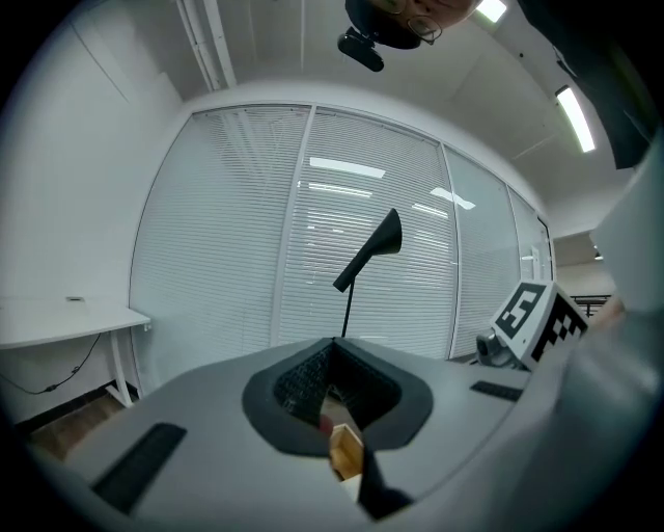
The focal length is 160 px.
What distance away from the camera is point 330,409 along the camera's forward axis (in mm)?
356

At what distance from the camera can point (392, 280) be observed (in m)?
0.79

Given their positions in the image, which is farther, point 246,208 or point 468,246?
point 468,246

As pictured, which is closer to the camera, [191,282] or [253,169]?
[191,282]

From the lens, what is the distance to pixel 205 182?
2.324ft

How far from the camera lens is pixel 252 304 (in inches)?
27.32

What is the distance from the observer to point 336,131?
2.797 ft

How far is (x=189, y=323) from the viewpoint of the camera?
63.2 centimetres

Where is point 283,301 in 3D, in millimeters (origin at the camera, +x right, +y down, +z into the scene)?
(-225, 180, 715)

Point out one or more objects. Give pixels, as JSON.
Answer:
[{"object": "holder", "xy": [346, 453]}]

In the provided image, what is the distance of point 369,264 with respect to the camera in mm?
784

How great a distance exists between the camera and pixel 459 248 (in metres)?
0.86

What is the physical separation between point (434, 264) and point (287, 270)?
0.82 m

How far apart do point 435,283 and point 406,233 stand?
0.34 meters

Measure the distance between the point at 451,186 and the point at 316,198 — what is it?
1.00 metres

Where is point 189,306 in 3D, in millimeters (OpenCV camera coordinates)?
(-743, 221, 642)

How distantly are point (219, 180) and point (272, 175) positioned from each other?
317 millimetres

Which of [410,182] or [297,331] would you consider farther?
[410,182]
